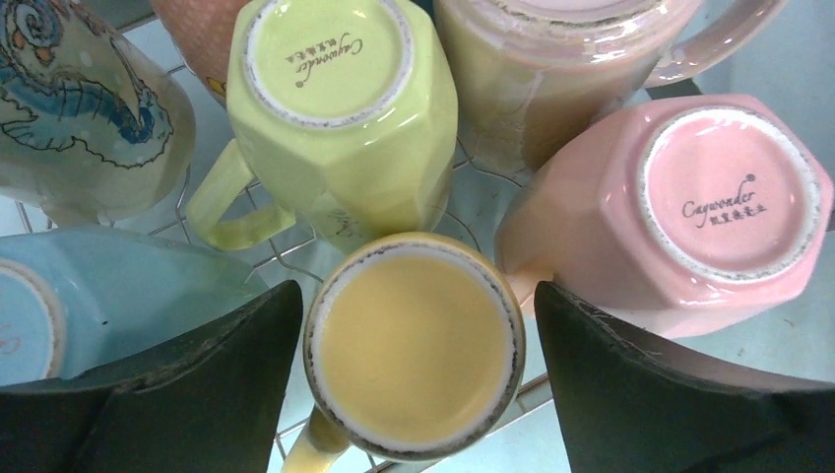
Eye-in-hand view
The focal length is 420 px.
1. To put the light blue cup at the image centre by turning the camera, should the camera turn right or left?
Left.
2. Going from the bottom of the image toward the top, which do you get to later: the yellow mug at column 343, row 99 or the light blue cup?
The yellow mug.
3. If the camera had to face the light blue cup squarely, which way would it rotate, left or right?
Left.
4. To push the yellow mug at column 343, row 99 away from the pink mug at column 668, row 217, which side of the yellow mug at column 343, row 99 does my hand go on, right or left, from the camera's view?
Right.
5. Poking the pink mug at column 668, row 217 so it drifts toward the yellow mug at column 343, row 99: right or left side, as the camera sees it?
Right.
